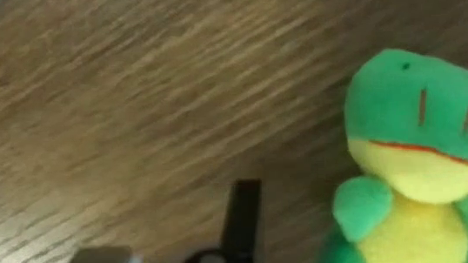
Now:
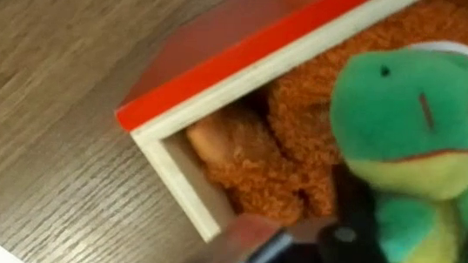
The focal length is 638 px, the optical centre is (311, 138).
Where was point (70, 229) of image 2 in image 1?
out of view
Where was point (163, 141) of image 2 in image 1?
out of view
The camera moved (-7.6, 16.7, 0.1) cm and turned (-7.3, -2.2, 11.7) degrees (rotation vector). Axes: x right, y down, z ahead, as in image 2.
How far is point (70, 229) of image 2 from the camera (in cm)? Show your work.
In image 1: out of view, so can't triangulate
Estimated depth: about 28.1 cm
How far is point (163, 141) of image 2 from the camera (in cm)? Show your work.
In image 1: out of view, so can't triangulate
Estimated depth: about 16.0 cm
